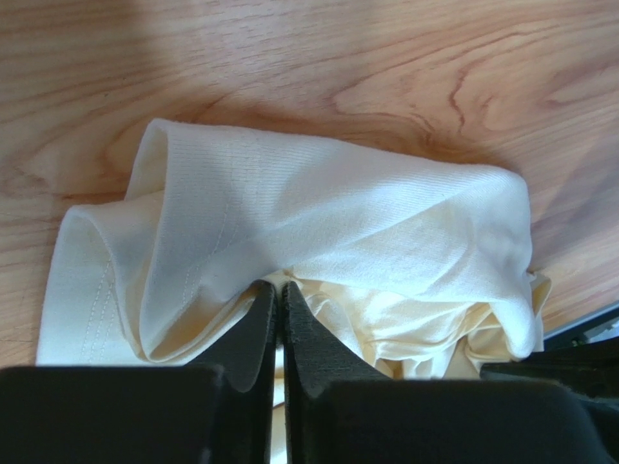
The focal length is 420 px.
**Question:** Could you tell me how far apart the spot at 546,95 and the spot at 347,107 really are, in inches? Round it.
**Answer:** 3 inches

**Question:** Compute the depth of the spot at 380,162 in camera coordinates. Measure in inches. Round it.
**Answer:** 5 inches

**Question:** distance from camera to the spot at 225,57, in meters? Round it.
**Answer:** 0.09 meters

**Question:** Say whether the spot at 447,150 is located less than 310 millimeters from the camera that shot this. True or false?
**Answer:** true

